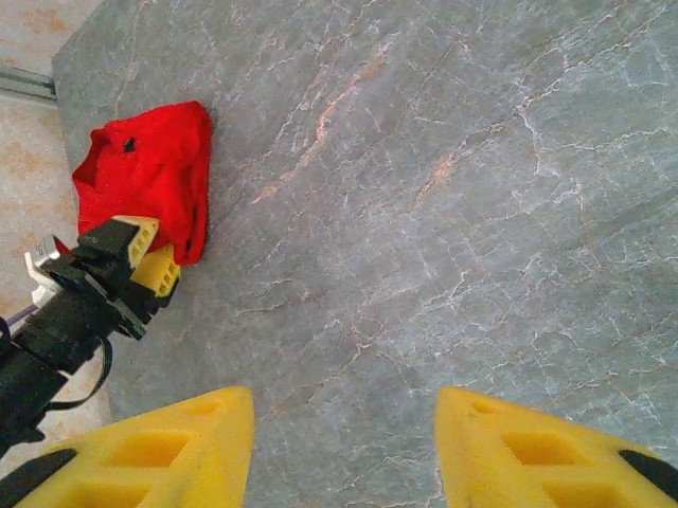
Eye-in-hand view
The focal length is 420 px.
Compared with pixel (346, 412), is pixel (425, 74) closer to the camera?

Yes

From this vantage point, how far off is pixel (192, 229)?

41.2 cm

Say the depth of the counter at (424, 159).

29.5 cm

